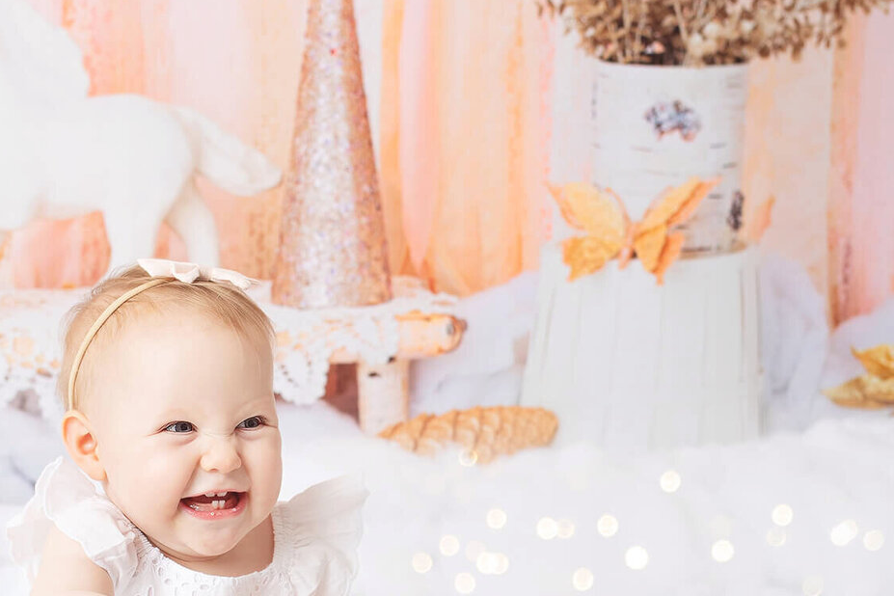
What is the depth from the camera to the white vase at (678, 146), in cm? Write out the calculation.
Edges: (684, 66), (685, 253)
Physical size across the view ≈ 29.7 cm
Size in pixels = √((685 − 684)² + (253 − 66)²) = 187 px
Focal length ≈ 1630 px
Distance = focal length × physical size ÷ size in pixels = 1630 × 29.7 ÷ 187 = 258.9 cm
